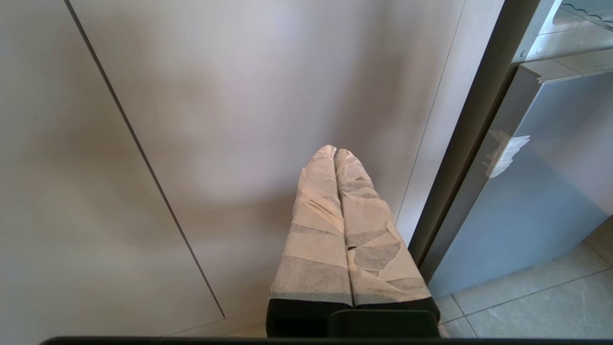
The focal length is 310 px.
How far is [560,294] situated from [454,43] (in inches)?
40.13

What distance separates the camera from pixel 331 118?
47.6cm

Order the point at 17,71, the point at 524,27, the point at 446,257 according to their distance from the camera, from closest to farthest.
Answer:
the point at 17,71 < the point at 524,27 < the point at 446,257

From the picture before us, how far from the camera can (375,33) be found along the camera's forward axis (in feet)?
1.322

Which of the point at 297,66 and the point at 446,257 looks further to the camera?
the point at 446,257

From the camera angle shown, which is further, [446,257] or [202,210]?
[446,257]

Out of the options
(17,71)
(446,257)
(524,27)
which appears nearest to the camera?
(17,71)

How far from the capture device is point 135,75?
347 mm

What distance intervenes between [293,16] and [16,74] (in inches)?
11.43

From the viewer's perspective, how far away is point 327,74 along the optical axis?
0.423m

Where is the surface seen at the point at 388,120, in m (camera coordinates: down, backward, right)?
(-0.094, -0.520, 0.137)

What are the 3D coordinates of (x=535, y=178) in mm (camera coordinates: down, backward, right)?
(3, -630, 465)

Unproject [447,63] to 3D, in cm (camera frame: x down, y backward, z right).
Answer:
(-17.4, -47.5, 21.6)

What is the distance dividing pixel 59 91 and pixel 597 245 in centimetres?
158.8

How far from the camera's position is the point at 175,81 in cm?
36.5

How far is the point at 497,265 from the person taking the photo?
962 mm

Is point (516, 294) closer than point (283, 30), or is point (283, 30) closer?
point (283, 30)

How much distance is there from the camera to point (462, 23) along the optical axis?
436mm

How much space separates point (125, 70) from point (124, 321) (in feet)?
1.990

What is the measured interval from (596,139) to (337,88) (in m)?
0.533

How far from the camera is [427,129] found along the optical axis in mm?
564

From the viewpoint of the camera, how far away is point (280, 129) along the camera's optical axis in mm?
461

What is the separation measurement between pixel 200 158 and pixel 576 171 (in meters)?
0.760
